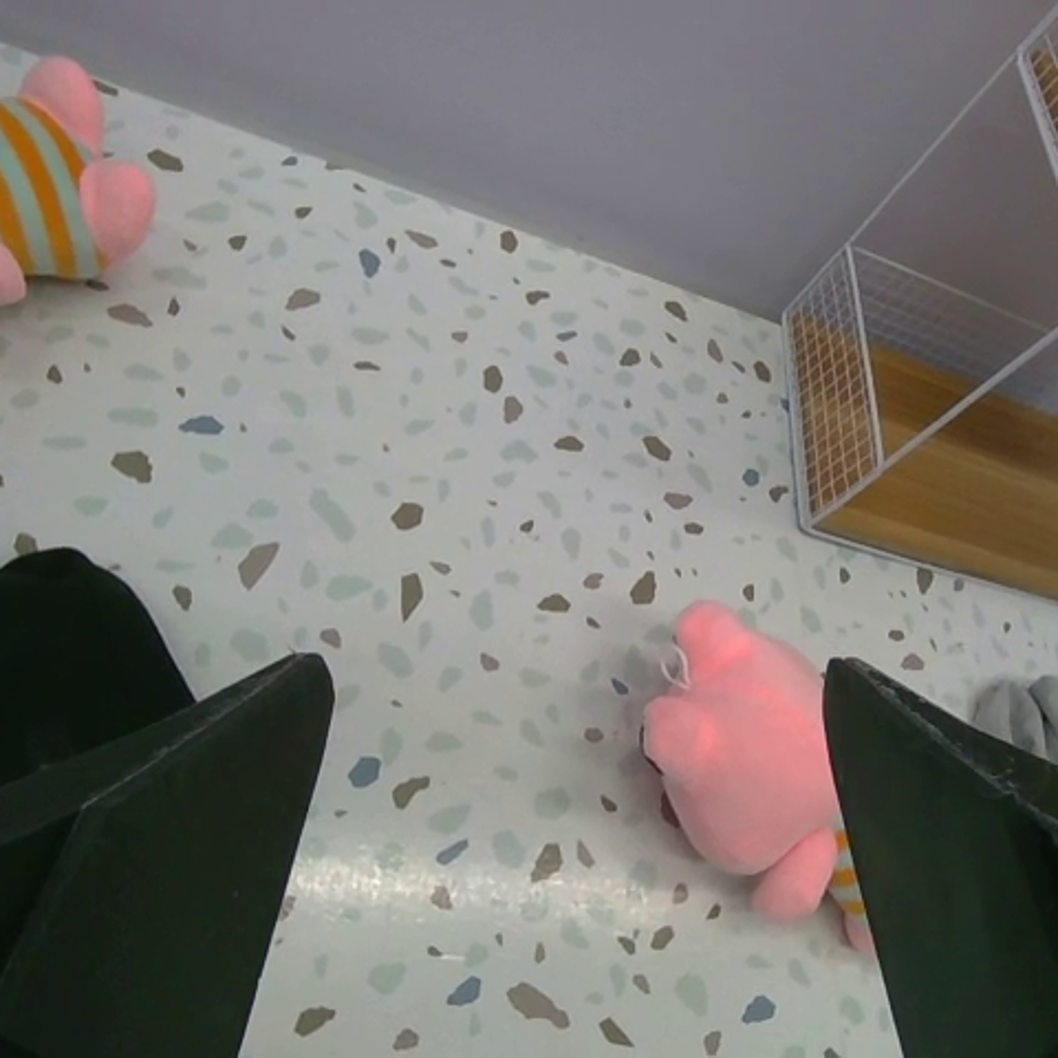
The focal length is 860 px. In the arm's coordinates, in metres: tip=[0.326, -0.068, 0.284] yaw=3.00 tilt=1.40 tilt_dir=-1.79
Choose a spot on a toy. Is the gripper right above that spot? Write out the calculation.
Toy: at (732, 739)
Going straight down, the gripper lands at: (332, 894)
Error right in the picture ≈ 0.153 m
Error up in the picture ≈ 0.064 m
Picture right, in the arm's axes = (cos(yaw), sin(yaw)) = (cos(3.00), sin(3.00)) = (-0.990, 0.141)
Picture up, in the arm's axes = (-sin(yaw), cos(yaw)) = (-0.141, -0.990)
Move = error right × picture right + error up × picture up = 0.153 × (-0.990, 0.141) + 0.064 × (-0.141, -0.990) = (-0.160, -0.042) m
Goal = tip + move = (0.326, -0.068) + (-0.160, -0.042) = (0.166, -0.110) m
Distance to move = √((-0.160)² + (-0.042)²) = 0.165 m
Lined up (within 0.02 m)? 0.165 ≥ 0.02, so no
